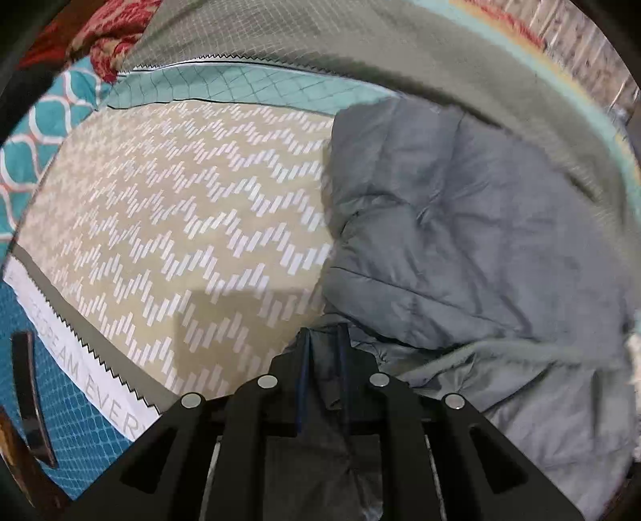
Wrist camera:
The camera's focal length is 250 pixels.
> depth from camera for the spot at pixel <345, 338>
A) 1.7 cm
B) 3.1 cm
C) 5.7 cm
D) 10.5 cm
D
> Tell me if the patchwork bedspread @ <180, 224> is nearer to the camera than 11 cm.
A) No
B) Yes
A
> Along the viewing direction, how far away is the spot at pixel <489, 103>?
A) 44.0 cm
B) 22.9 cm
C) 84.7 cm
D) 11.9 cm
B
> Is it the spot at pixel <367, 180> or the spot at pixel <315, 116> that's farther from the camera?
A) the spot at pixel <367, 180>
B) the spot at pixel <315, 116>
B
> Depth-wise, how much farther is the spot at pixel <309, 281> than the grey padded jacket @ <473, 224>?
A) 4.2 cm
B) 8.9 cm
A
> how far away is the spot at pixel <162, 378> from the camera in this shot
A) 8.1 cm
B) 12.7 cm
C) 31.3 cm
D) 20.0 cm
B
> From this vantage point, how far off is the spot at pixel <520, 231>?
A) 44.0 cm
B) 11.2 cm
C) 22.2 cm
B
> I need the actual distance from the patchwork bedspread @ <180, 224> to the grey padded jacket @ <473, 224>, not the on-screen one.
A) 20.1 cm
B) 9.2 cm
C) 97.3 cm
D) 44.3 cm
A
